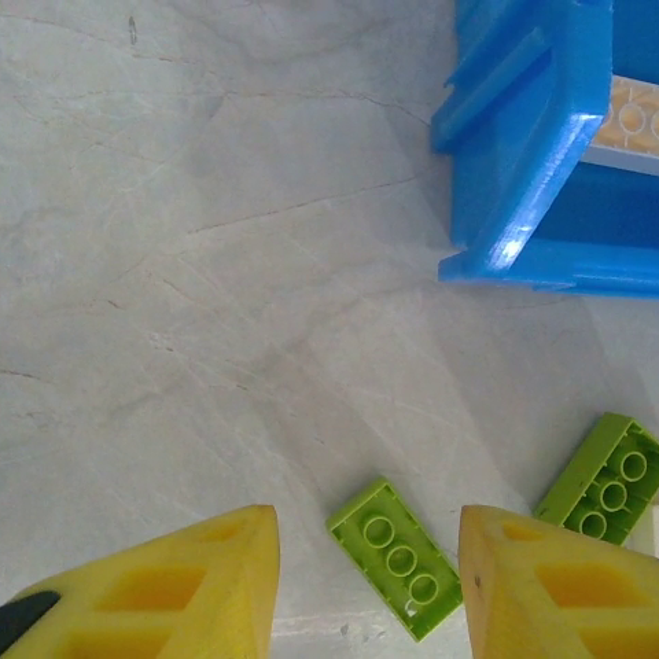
(1) please estimate depth for the green lego at pixel (376, 529)
[A] 22.2 cm
[B] 10.7 cm
Solution: [A] 22.2 cm
(2) How wide should I open the fingers to get around the green lego at pixel (376, 529)?
[A] 5.3 cm
[B] 3.1 cm
Solution: [B] 3.1 cm
